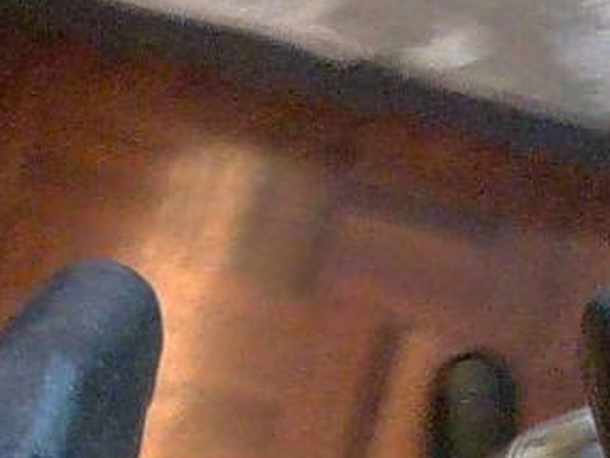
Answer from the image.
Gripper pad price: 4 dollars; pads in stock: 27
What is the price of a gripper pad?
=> A gripper pad costs 4 dollars.
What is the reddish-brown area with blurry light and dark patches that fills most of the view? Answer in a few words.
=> A shiny brown surface
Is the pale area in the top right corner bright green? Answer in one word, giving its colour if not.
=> Grey
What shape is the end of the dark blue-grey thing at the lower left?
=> Its end is rounded.
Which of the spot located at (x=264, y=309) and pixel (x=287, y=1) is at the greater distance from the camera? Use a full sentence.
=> Between pixel (x=287, y=1) and the spot located at (x=264, y=309), the one that lies farther from the camera is the spot located at (x=264, y=309).
